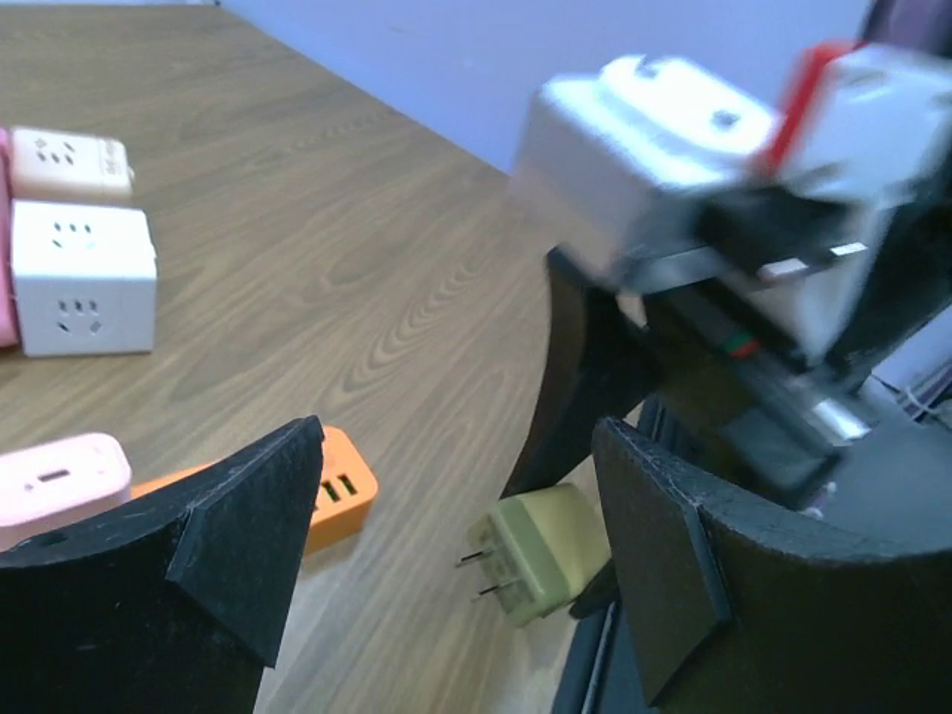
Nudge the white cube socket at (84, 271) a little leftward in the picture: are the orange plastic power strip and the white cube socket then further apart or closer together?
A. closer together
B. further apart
B.
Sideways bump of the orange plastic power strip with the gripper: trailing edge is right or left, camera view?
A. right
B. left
A.
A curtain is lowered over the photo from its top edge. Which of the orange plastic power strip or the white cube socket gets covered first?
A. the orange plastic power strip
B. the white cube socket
B.
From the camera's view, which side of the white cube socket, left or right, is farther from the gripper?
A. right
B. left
B.
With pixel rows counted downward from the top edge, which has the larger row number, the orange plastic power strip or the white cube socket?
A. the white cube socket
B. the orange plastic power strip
B.
